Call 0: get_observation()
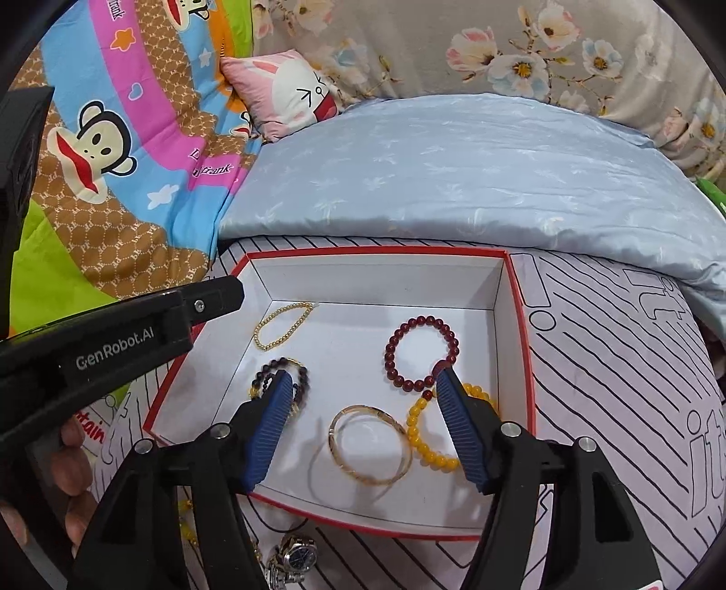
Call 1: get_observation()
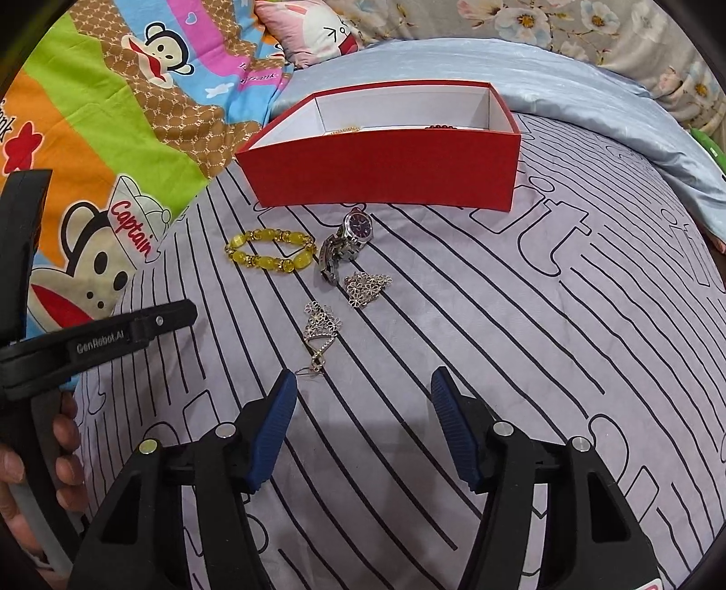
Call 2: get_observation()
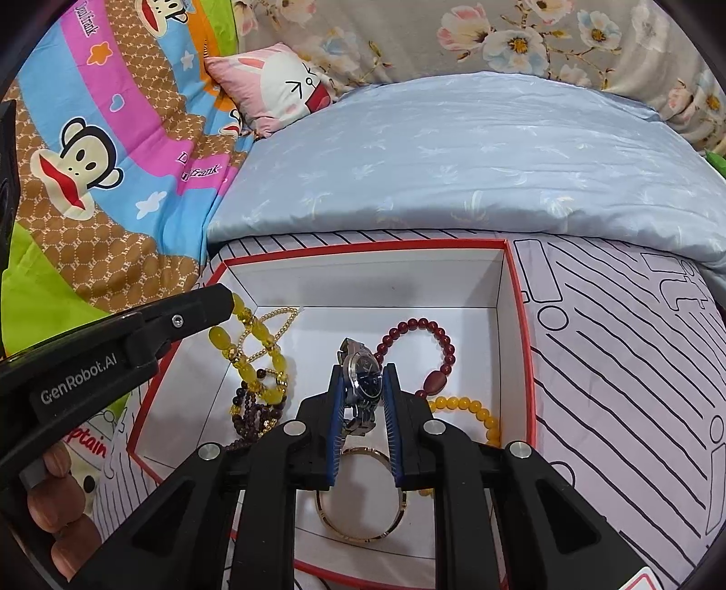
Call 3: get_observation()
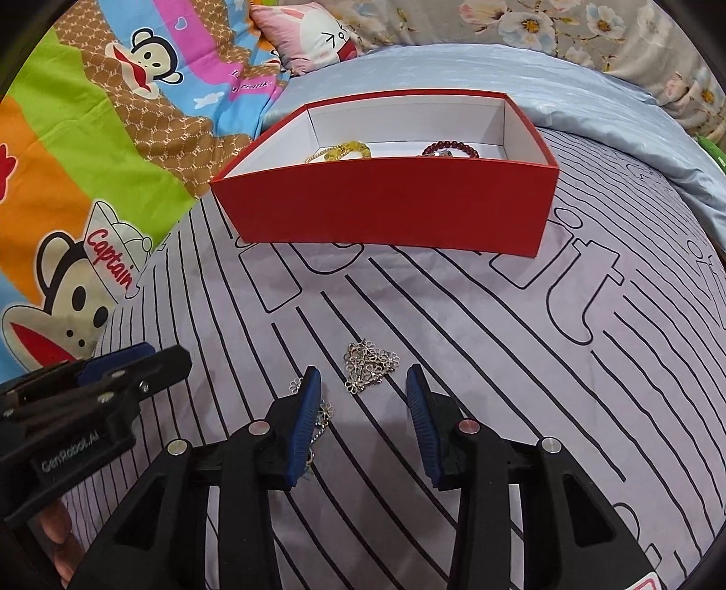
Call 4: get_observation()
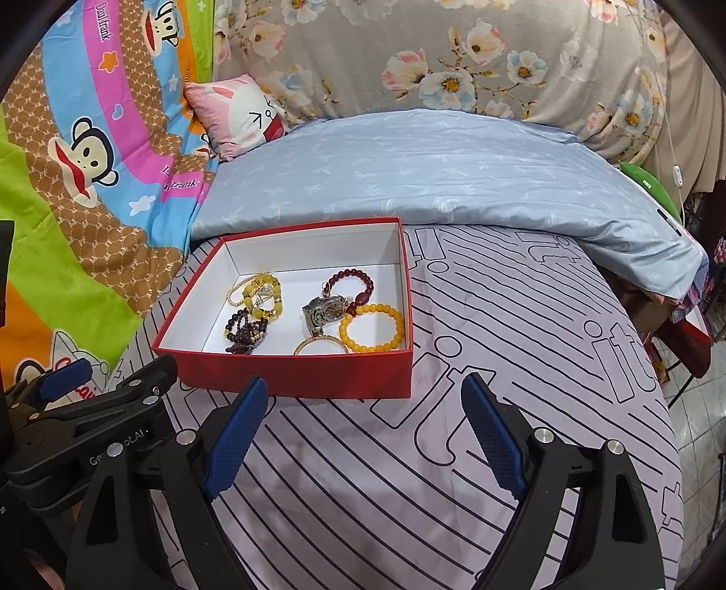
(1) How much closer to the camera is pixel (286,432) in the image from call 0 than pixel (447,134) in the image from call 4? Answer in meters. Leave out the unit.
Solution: 0.527
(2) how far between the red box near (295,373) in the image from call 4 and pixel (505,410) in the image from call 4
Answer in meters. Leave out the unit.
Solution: 0.149
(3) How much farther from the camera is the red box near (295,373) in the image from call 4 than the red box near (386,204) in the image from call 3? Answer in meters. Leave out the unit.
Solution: 0.040
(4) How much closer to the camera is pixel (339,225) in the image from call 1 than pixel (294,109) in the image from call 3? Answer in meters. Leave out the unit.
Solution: 0.153
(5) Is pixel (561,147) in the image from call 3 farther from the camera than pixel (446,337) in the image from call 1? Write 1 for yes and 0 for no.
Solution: 1
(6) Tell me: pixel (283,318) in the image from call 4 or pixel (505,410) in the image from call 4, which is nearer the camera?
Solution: pixel (505,410) in the image from call 4
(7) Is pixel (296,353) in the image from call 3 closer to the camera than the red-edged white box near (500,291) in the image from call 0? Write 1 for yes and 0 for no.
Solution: 1
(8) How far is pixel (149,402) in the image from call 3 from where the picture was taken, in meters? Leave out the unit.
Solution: 0.151
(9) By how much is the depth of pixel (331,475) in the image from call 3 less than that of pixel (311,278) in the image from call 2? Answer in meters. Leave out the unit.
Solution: 0.106
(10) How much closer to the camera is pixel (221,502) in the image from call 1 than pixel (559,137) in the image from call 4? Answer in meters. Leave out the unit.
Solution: 0.713
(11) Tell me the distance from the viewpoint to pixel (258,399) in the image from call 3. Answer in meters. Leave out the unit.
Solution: 0.141
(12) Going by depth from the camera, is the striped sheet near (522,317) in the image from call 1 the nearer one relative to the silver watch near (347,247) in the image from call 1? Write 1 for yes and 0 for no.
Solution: 1
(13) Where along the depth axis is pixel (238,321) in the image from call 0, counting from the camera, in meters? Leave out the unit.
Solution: 0.240
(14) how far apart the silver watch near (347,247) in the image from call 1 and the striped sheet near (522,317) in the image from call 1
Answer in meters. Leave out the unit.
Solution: 0.120
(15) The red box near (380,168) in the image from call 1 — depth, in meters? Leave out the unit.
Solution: 0.188
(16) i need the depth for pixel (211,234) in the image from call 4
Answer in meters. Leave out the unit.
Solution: 0.444
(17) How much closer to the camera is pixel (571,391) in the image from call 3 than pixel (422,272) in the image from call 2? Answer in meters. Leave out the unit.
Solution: 0.082
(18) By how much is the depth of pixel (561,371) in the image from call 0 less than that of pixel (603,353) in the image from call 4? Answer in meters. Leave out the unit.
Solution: 0.035
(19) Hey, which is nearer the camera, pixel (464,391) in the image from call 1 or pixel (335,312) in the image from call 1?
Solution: pixel (464,391) in the image from call 1
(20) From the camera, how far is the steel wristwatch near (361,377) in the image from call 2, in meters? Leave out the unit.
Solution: 0.119
